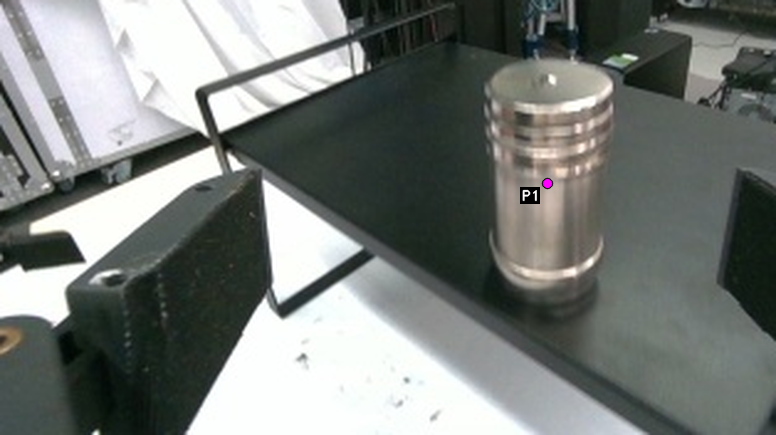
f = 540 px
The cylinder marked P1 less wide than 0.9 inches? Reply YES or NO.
NO
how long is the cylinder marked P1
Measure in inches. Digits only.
3.5
